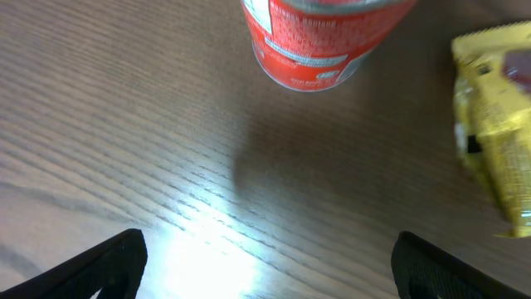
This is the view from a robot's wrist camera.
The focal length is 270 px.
[request] Tap the yellow Le-mond packet @ (491, 51) on its side farthest from the red Kerepek Kentang can @ (316, 36). Does it scoot left or right as the camera sees it?
[reply] Left
[request] Suppose the red Kerepek Kentang can @ (316, 36) and the yellow Le-mond packet @ (491, 51) were shifted, keeping their distances from the camera, so it looked straight through both. Which would be at the back, the yellow Le-mond packet @ (491, 51) or the red Kerepek Kentang can @ (316, 36)?
[reply] The yellow Le-mond packet
[request] Suppose the yellow Le-mond packet @ (491, 51) gets nudged to the left in the picture; would it end up more centred?
[reply] Yes
[request] Would a depth camera at this viewpoint give the red Kerepek Kentang can @ (316, 36) a lesser depth reading than the yellow Le-mond packet @ (491, 51)?
[reply] Yes
